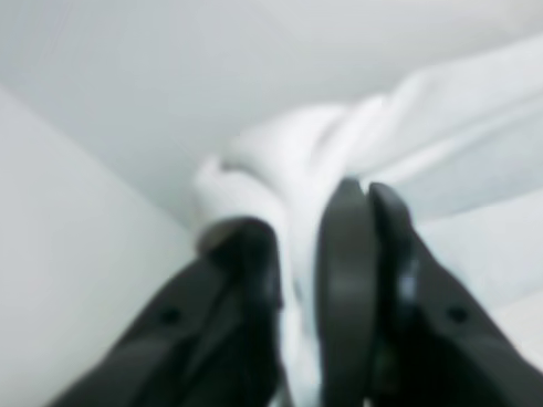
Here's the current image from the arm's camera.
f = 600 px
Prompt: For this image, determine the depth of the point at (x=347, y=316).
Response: 9.4 cm

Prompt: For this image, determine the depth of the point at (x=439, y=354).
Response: 8.0 cm

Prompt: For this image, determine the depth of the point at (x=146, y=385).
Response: 7.2 cm

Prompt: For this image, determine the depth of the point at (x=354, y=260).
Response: 9.7 cm

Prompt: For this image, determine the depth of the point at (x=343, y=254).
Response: 9.7 cm

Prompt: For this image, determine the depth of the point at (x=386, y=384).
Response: 9.5 cm

